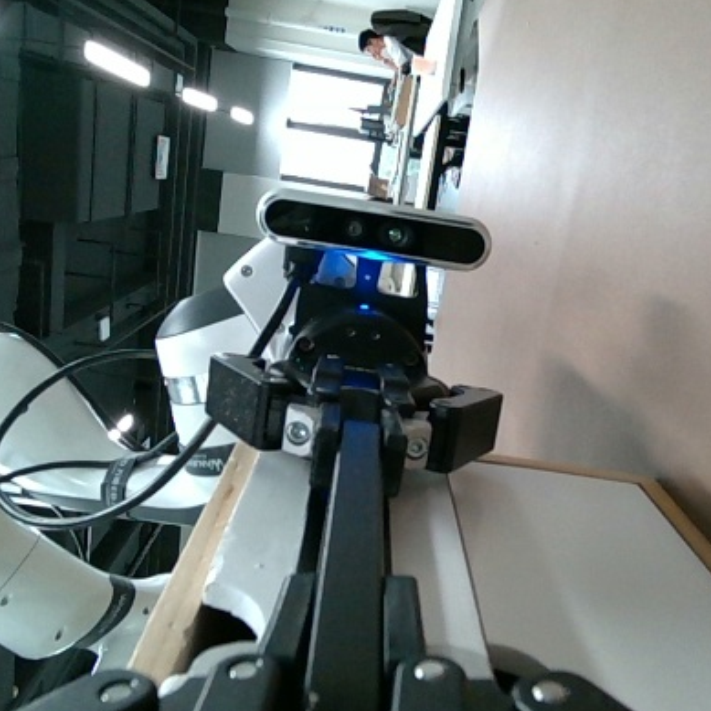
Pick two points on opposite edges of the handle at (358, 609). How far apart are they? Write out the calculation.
Actual size ≈ 1.4 cm
Opposite edges: (313, 607), (383, 611)
Size in the image = √((383 − 313)² + (611 − 607)²) = 70 px
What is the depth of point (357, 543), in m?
0.165
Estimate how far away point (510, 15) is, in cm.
101.3
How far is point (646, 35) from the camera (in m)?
0.455
